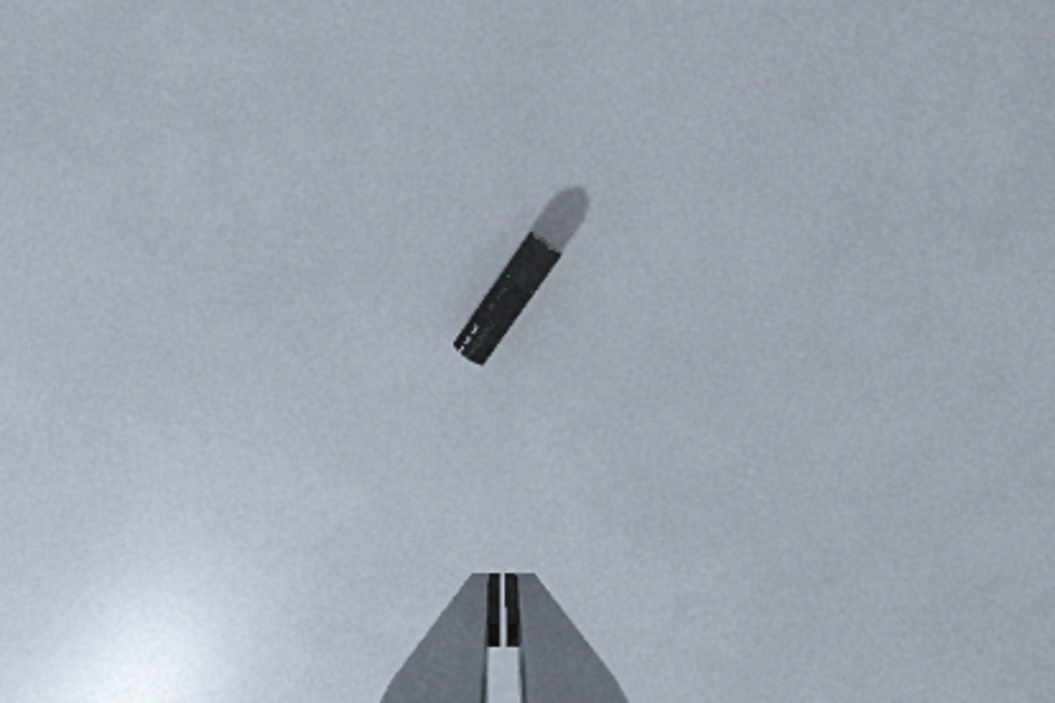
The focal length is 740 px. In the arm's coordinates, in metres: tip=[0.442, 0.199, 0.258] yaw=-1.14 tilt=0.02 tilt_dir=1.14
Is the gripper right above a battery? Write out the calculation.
Battery: pixel (508, 299)
Where the gripper would land: (506, 309)
Gap right in the picture ≈ 0.001 m
Gap up in the picture ≈ 0.005 m
Picture right, in the arm's axes = (cos(yaw), sin(yaw)) = (cos(-1.14), sin(-1.14)) = (0.418, -0.909)
Picture up, in the arm's axes = (-sin(yaw), cos(yaw)) = (0.909, 0.418)
Move = gap right · picture right + gap up · picture up = 0.001 · (0.418, -0.909) + 0.005 · (0.909, 0.418) = (0.005, 0.001) m
New position = tip + move = (0.442, 0.199) + (0.005, 0.001) = (0.447, 0.200) m
Length of the move = √(0.005² + 0.001²) = 0.005 m
Lined up (within 0.02 m)? 0.005 < 0.02, so yes
